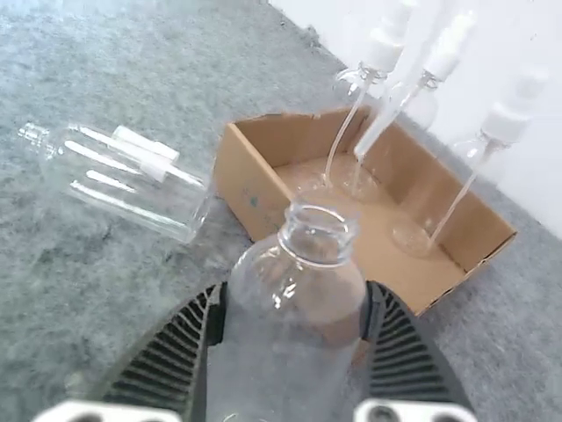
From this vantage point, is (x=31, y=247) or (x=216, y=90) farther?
(x=216, y=90)

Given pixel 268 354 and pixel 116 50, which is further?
pixel 116 50

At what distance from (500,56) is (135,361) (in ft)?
1.445

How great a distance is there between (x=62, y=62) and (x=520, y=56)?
0.416 m

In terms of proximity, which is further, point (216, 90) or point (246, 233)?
point (216, 90)

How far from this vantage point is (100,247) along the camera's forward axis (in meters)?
0.222

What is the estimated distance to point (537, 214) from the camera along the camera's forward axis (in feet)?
1.381

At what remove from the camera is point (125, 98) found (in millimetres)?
317

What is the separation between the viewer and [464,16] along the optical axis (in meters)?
0.252

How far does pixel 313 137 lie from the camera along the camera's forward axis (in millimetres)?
322

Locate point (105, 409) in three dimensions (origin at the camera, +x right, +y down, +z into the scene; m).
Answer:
(-0.033, 0.036, 0.072)

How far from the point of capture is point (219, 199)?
278 mm

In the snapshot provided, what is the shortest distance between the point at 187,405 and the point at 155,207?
0.621 ft

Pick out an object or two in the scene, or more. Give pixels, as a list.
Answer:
- uncapped clear bottle (308, 237)

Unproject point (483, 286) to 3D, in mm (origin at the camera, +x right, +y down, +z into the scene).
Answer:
(154, 59, 316)

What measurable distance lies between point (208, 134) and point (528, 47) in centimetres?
31.6

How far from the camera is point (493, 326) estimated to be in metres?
0.288

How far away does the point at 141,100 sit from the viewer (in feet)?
1.060
